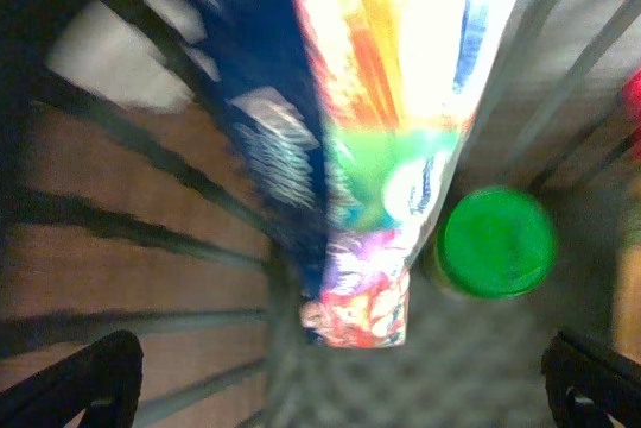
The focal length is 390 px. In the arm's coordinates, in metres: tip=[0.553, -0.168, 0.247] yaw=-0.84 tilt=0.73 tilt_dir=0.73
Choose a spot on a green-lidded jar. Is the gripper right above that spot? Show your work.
Green-lidded jar: pixel (492, 251)
Going straight down, the gripper lands at: (356, 331)
Gap right in the image: about 0.081 m
Gap up in the image: about 0.048 m
Image right, in the arm's axes = (cos(yaw), sin(yaw)) = (cos(-0.84), sin(-0.84)) = (0.667, -0.745)
Image up, in the arm's axes = (-sin(yaw), cos(yaw)) = (0.745, 0.667)
Move = gap right * image right + gap up * image up = 0.081 * (0.667, -0.745) + 0.048 * (0.745, 0.667) = (0.090, -0.028) m
New position = tip + move = (0.553, -0.168) + (0.090, -0.028) = (0.643, -0.196) m
Length of the move = sqrt(0.090^2 + (-0.028)^2) = 0.094 m
Lined up (within 0.02 m)? 0.094 >= 0.02, so no
